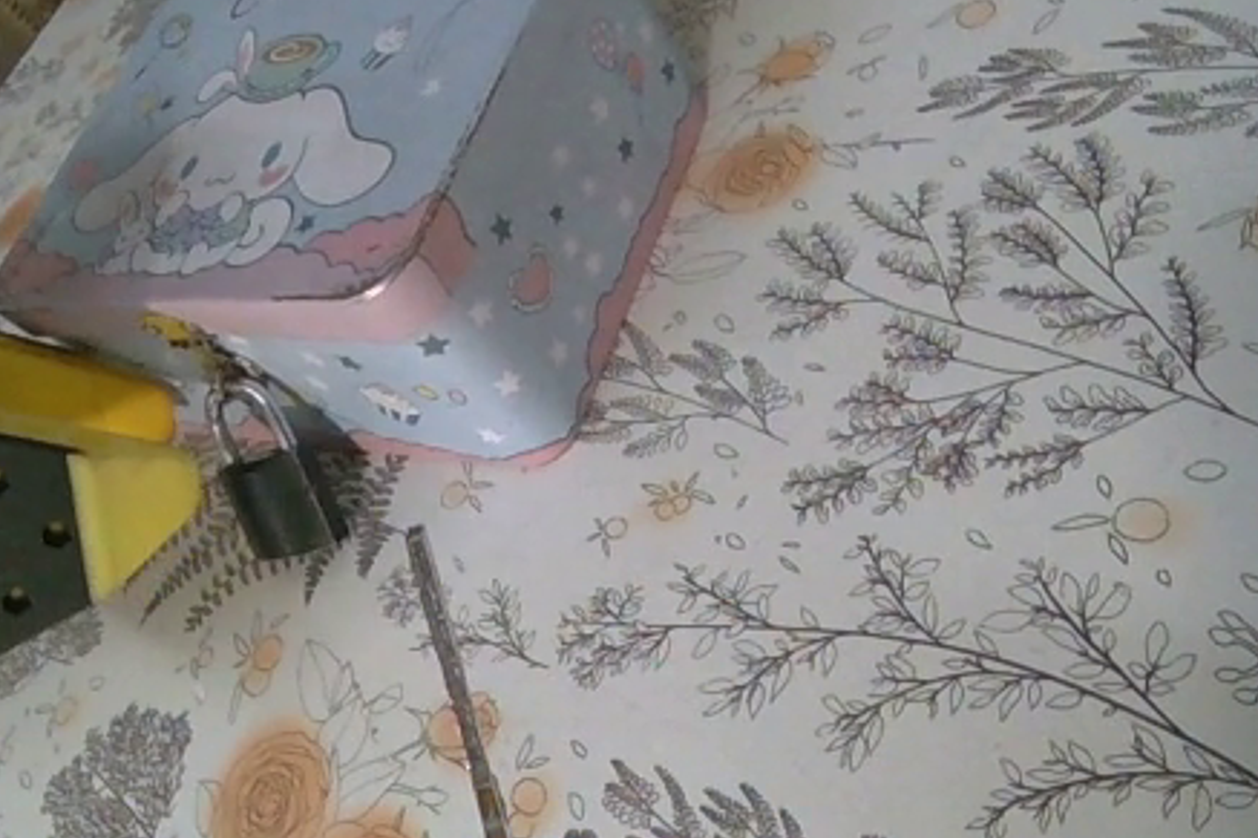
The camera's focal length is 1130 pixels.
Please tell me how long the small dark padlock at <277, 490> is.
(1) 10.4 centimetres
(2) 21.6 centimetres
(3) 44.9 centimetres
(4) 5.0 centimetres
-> 4
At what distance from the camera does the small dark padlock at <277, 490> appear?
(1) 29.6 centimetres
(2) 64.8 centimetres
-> 1
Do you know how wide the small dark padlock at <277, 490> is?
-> 2.5 centimetres
